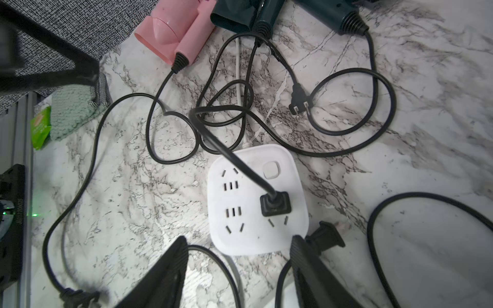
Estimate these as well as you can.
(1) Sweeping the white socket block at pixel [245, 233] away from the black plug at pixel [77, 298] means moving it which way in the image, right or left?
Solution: right
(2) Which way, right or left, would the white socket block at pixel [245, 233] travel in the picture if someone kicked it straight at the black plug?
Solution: left
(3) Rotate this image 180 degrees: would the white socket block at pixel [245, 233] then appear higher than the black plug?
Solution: no
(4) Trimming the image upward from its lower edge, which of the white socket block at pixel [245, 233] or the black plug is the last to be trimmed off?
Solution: the white socket block
